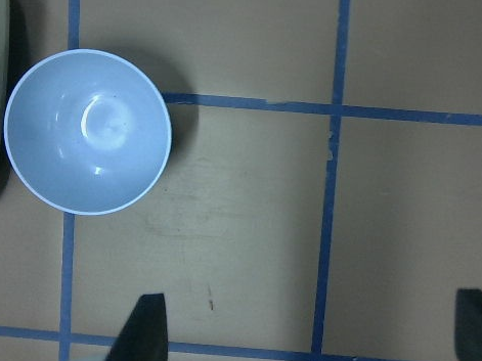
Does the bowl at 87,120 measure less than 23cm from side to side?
yes
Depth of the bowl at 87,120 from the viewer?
43.7cm
